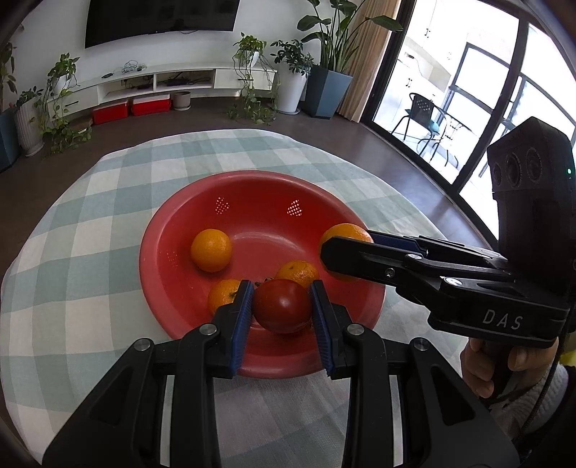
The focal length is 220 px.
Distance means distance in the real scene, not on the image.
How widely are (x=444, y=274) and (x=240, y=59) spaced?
1927 mm

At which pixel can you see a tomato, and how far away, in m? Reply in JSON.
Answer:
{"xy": [283, 306], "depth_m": 0.102}

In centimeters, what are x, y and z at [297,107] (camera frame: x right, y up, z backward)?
(17.4, 129.9, -206.6)

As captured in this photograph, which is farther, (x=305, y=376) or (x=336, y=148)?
(x=336, y=148)

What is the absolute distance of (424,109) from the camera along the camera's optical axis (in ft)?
5.861

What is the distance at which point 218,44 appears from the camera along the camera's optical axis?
4.527 ft

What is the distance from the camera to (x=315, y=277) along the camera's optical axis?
0.190 meters

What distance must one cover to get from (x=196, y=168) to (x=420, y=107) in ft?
8.447

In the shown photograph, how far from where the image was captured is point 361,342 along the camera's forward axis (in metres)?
0.067

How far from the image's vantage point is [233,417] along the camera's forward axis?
0.121 metres

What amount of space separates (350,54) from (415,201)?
1.506 m

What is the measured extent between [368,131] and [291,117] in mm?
987

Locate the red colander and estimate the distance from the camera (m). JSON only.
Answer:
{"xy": [173, 288], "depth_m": 0.146}

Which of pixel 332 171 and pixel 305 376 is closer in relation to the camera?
pixel 305 376

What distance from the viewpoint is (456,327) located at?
57 millimetres

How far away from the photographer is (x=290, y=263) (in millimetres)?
195

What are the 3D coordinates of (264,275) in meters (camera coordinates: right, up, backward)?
(-0.016, -0.042, -0.213)

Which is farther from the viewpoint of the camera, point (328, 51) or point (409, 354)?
point (328, 51)

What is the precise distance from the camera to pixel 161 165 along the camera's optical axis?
29.8 centimetres
